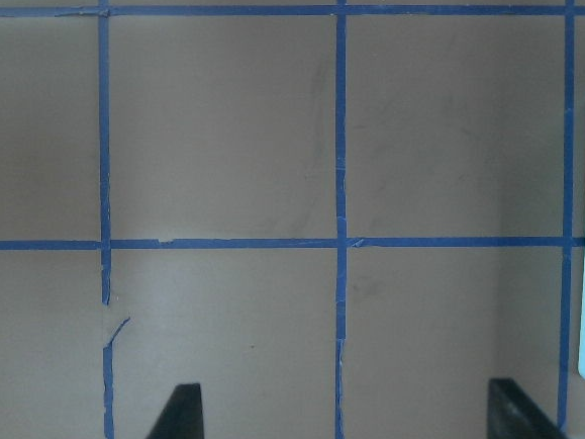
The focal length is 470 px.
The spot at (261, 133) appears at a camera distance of 19.1 inches.
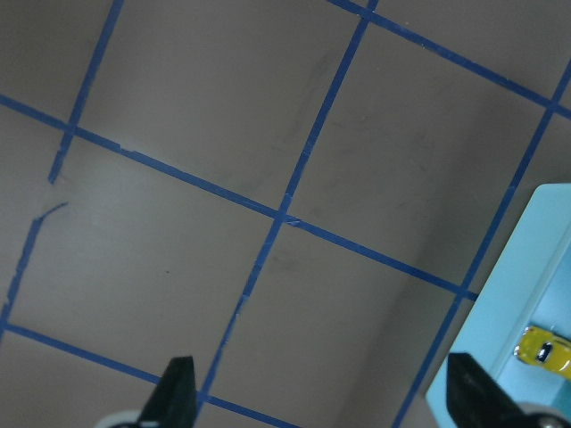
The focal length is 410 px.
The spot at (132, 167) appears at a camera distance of 18.0 inches.
